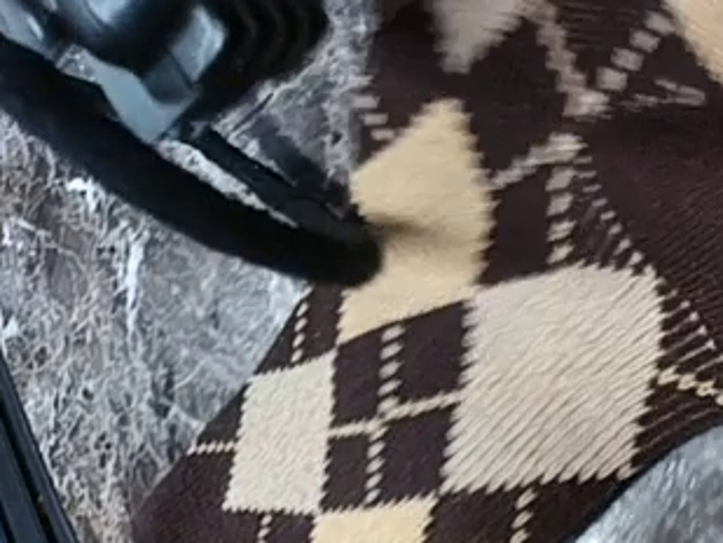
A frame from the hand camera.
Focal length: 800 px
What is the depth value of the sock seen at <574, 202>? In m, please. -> About 0.134 m from the camera.
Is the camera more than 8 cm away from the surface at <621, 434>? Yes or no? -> Yes.
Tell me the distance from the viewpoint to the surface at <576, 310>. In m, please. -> Somewhere near 0.129 m.
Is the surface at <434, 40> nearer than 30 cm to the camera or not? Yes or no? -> Yes.
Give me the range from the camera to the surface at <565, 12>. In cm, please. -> 13.9 cm from the camera.
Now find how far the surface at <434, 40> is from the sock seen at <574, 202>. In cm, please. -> Looks like 4.9 cm.
